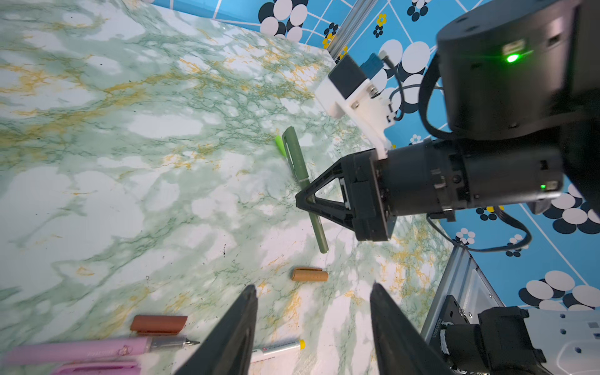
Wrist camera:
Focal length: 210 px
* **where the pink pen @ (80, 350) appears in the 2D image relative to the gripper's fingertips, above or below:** below
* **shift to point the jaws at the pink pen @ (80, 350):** left by 17.5 centimetres and down by 9.5 centimetres
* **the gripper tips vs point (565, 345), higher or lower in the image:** higher
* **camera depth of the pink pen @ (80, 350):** 15.9 centimetres
